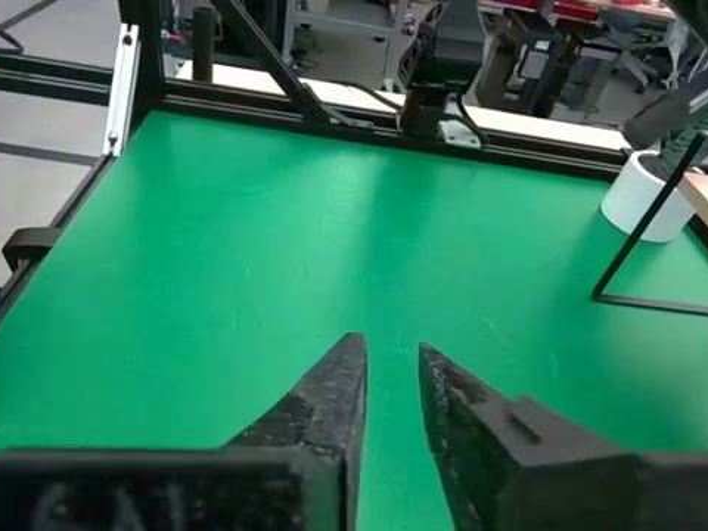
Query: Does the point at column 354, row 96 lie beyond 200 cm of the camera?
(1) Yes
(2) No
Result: 2
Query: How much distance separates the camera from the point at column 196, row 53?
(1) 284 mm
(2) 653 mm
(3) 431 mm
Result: 2
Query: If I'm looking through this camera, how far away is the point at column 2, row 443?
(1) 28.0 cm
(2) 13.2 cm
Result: 1
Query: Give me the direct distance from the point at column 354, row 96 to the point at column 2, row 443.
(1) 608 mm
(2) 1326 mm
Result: 1
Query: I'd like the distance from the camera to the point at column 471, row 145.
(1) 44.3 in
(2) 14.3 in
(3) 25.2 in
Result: 3
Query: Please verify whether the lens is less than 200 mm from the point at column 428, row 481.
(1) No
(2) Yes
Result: 1
